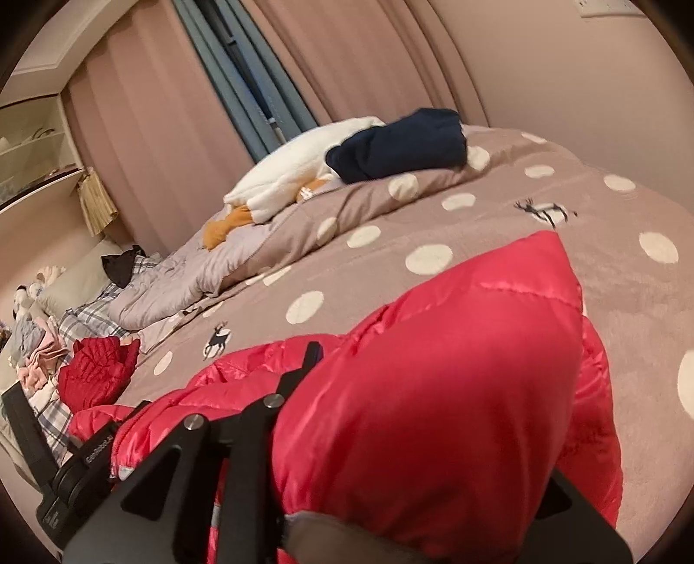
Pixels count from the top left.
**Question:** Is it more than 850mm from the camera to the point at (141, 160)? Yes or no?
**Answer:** Yes.

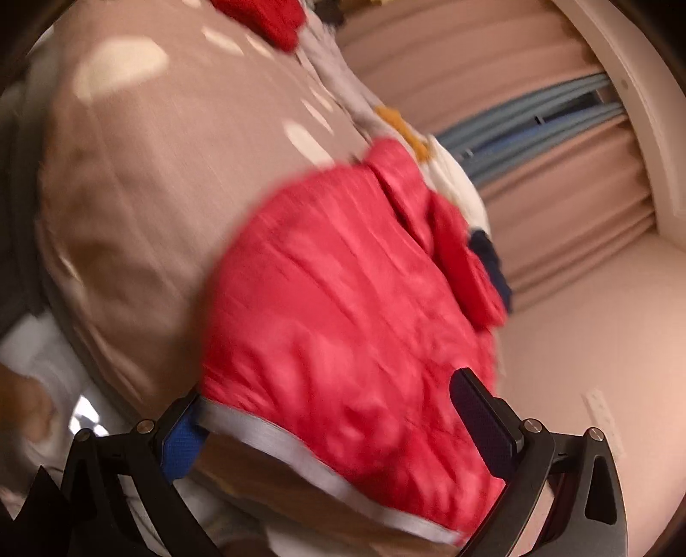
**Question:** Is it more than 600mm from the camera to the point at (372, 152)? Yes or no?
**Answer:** No.

